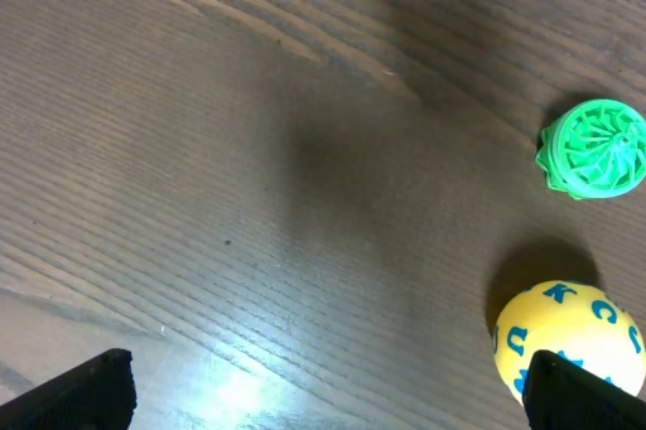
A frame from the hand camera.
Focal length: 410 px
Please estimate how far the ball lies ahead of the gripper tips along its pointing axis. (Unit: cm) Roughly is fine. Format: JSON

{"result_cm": 7}

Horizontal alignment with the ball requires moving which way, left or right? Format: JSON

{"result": "right"}

